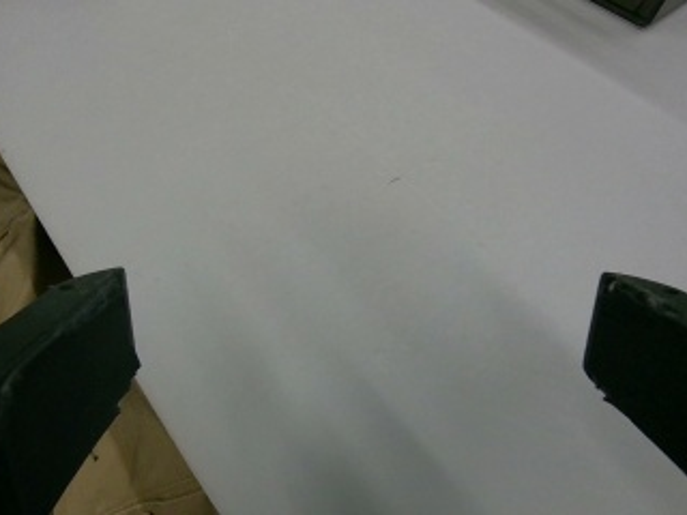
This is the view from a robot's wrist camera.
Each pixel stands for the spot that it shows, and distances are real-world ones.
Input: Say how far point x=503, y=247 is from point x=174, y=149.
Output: Approximately 146 millimetres.
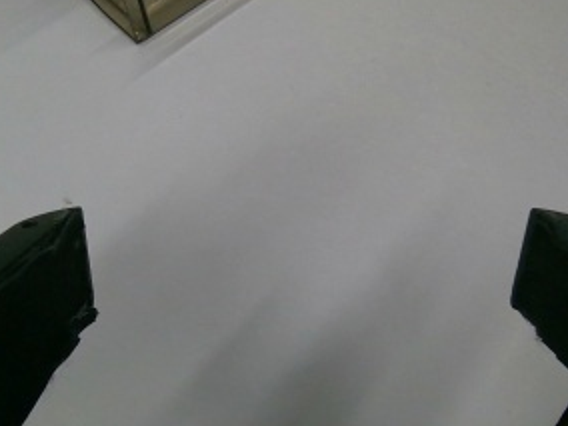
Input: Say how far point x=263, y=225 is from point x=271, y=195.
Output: Approximately 13 millimetres.
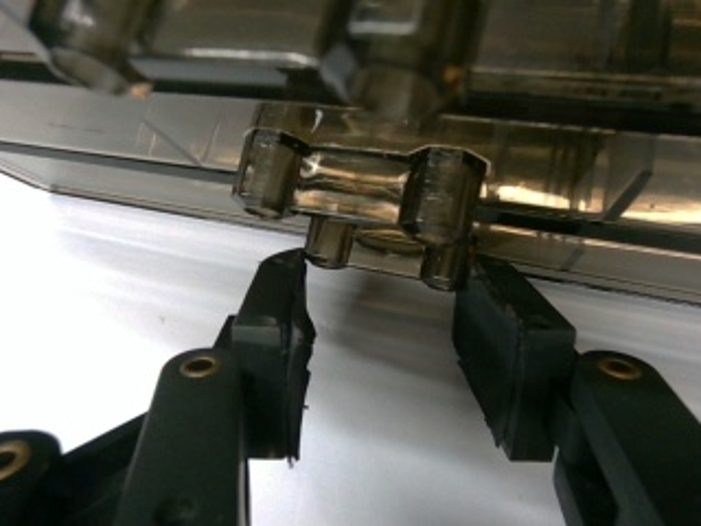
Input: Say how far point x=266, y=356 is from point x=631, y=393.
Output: Approximately 48 millimetres.
